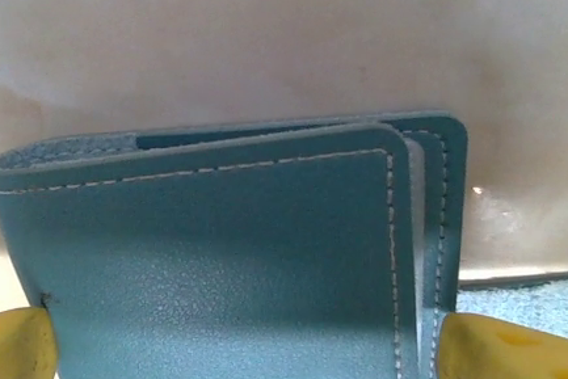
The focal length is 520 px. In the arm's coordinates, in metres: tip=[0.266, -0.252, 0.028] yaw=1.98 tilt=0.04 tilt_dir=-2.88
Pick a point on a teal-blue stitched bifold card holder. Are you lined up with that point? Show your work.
Teal-blue stitched bifold card holder: pixel (245, 283)
Spot straight below the gripper: (246, 335)
Gap right in the picture ≈ -0.001 m
Gap up in the picture ≈ 0.013 m
Picture right, in the arm's axes = (cos(yaw), sin(yaw)) = (cos(1.98), sin(1.98)) = (-0.398, 0.917)
Picture up, in the arm's axes = (-sin(yaw), cos(yaw)) = (-0.917, -0.398)
Move = gap right × picture right + gap up × picture up = -0.001 × (-0.398, 0.917) + 0.013 × (-0.917, -0.398) = (-0.012, -0.006) m
New position = tip + move = (0.266, -0.252) + (-0.012, -0.006) = (0.254, -0.258) m
Distance to move = √((-0.012)² + (-0.006)²) = 0.013 m
Lined up (within 0.02 m)? 0.013 < 0.02, so yes
